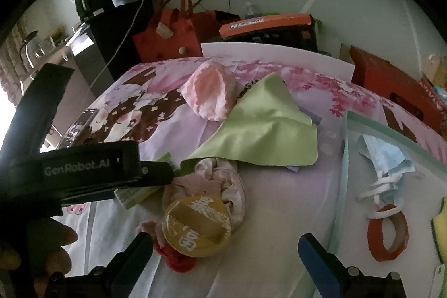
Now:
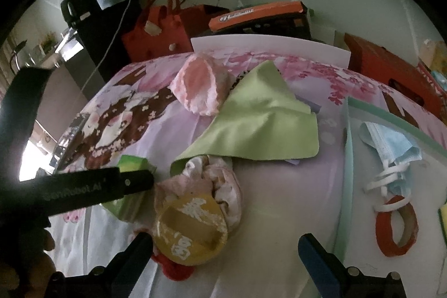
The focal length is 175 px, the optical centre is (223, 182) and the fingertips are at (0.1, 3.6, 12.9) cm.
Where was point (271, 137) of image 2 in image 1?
[274, 145]
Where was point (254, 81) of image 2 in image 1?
[261, 92]
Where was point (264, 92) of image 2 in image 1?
[269, 102]
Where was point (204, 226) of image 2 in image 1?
[210, 222]
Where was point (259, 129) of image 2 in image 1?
[263, 137]
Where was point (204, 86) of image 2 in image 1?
[214, 93]
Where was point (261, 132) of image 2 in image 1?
[265, 140]
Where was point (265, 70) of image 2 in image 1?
[271, 82]
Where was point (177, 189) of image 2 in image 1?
[188, 187]
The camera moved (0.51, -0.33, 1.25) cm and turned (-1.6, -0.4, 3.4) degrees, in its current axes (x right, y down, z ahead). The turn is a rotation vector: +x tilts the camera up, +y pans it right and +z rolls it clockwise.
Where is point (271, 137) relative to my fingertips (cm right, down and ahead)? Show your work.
In image 1: (274, 145)
Lens distortion: small
With the camera's turn undone = (274, 145) rotated by (1.6, 0.4, -3.4) degrees = (273, 137)
Parallax in x = 273 - 271 = 2 px, too small to triangulate
Depth ~ 15.6 cm
Right of the camera ~ 4.4 cm
Down from the camera ~ -4.2 cm
Offset = (right, down, depth) - fingertips = (4.4, -4.2, 15.6) - (0.1, 3.6, 12.9) = (4.3, -7.8, 2.7) cm
Between the fingers? no
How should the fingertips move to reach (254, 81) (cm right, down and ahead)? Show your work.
In image 1: (261, 92)
Lens distortion: too large to triangulate
Depth ~ 14.8 cm
Right of the camera ~ 3.0 cm
Down from the camera ~ -9.8 cm
Offset = (right, down, depth) - fingertips = (3.0, -9.8, 14.8) - (0.1, 3.6, 12.9) = (2.9, -13.4, 1.9) cm
Between the fingers? no
